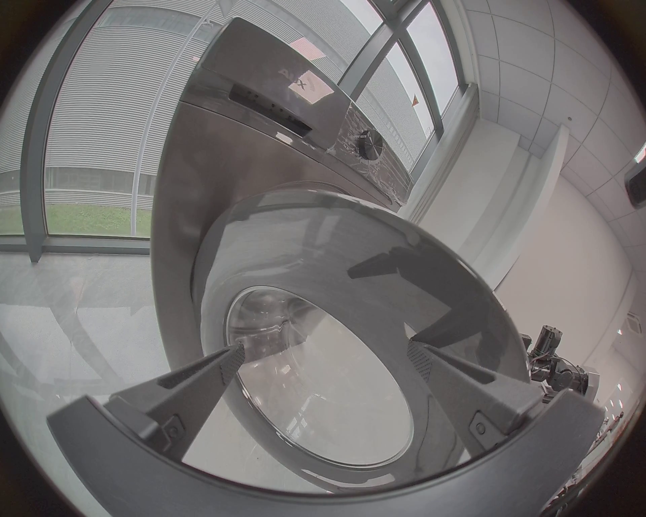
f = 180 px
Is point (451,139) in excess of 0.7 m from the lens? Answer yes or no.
Yes.
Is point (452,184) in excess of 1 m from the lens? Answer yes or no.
Yes.
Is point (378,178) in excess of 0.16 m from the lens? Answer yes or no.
Yes.
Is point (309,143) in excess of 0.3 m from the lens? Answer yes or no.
No.
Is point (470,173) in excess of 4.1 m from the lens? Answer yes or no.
No.
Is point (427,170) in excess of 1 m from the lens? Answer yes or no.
Yes.
